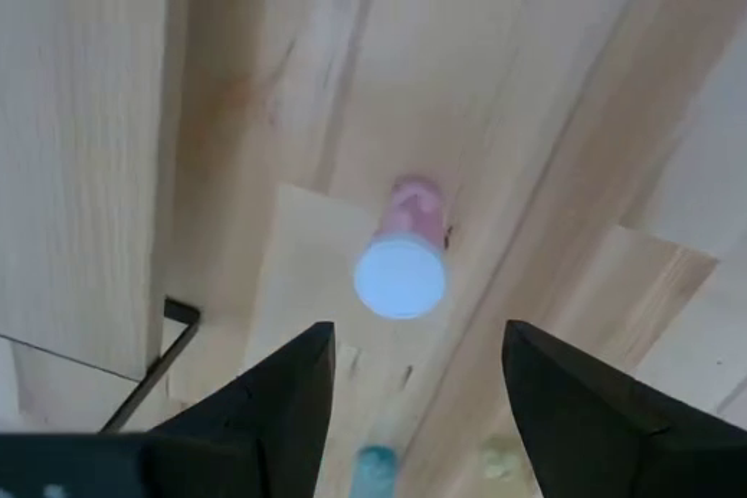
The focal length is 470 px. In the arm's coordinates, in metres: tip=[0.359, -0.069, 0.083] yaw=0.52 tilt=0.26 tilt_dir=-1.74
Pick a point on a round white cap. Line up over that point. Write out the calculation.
Round white cap: at (402, 266)
Where the gripper would land: (431, 285)
Gap right in the image ≈ -0.008 m
Gap up in the image ≈ 0.004 m
Image right, in the arm's axes = (cos(yaw), sin(yaw)) = (cos(0.52), sin(0.52)) = (0.868, 0.497)
Image up, in the arm's axes = (-sin(yaw), cos(yaw)) = (-0.497, 0.868)
Move = gap right · image right + gap up · image up = -0.008 · (0.868, 0.497) + 0.004 · (-0.497, 0.868) = (-0.009, -0.001) m
New position = tip + move = (0.359, -0.069) + (-0.009, -0.001) = (0.350, -0.070) m
Distance to move = √((-0.009)² + (-0.001)²) = 0.009 m
Lined up to begin with (within 0.02 m)? 0.009 < 0.02, so yes
